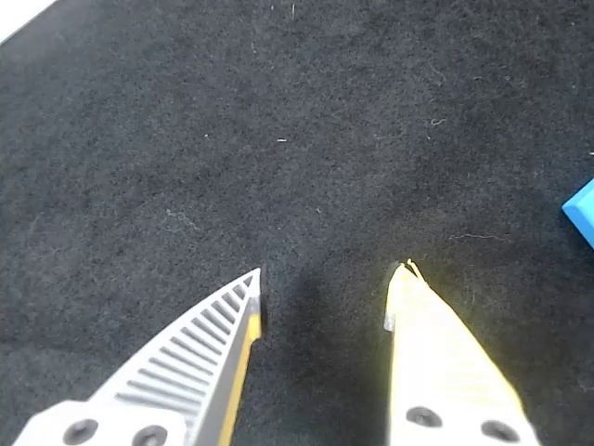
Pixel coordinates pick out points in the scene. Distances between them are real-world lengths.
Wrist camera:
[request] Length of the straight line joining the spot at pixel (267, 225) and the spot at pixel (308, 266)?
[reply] 0.8 inches.
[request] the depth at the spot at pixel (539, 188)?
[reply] 6.0 inches.
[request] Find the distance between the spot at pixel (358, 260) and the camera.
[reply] 5.8 inches.
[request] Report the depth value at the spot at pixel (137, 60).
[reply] 6.1 inches.
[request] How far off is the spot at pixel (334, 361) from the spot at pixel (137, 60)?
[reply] 5.0 inches.
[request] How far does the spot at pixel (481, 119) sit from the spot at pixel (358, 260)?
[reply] 2.7 inches.
